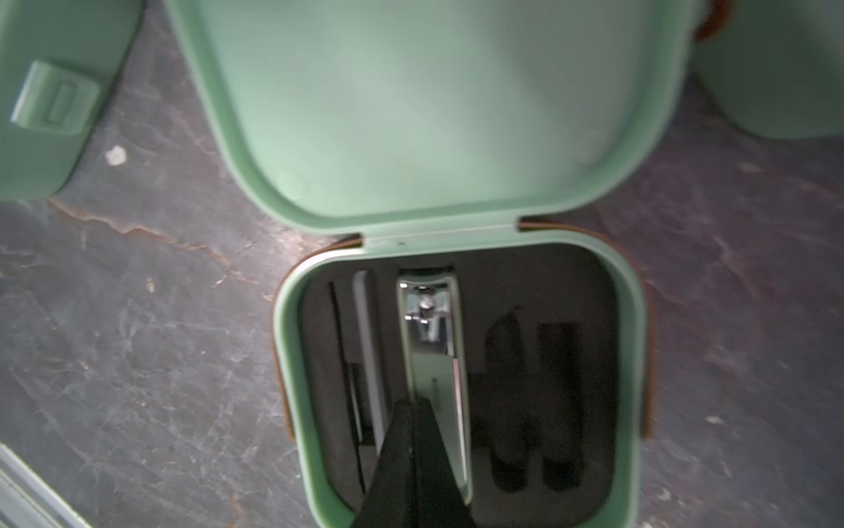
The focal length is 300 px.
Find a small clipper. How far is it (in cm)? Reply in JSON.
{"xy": [429, 298], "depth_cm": 9.4}
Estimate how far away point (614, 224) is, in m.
0.094
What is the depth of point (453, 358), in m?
0.099
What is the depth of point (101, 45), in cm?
9.2
